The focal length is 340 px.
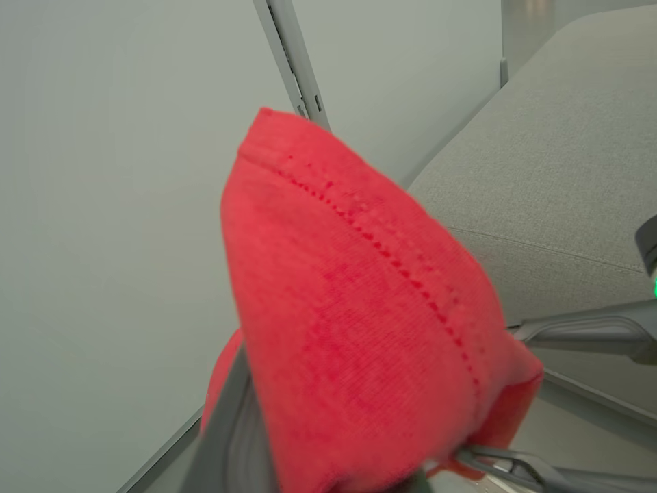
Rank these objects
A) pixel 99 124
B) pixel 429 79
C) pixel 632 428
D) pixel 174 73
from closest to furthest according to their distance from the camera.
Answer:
pixel 99 124 < pixel 174 73 < pixel 632 428 < pixel 429 79

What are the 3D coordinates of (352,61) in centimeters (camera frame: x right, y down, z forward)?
(5.6, -42.7, 76.2)

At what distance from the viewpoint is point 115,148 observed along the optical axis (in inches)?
18.25

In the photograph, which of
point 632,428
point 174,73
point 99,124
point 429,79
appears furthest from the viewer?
point 429,79

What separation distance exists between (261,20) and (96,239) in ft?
1.564

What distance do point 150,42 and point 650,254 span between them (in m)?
0.595

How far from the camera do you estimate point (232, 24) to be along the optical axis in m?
0.542

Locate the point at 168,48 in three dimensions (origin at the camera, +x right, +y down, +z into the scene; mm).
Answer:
(-246, -308, 479)

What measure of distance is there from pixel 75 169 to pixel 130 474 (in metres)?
0.595

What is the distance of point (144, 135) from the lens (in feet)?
1.602

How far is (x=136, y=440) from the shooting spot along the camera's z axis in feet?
2.009

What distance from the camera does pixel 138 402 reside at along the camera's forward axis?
596 millimetres

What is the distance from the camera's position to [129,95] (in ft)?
1.498

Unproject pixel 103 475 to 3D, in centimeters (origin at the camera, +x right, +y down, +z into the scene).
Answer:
(-41.8, 43.1, 58.0)

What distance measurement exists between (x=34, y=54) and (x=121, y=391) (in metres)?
0.543

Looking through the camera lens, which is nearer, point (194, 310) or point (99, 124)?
point (99, 124)

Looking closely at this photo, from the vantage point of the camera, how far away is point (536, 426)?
0.591 meters

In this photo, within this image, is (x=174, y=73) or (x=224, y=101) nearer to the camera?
(x=174, y=73)

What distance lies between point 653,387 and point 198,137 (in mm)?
734

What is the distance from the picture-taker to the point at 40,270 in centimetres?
43.1

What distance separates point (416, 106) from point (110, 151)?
83.0cm

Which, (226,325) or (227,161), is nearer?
(227,161)

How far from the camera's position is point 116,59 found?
432mm
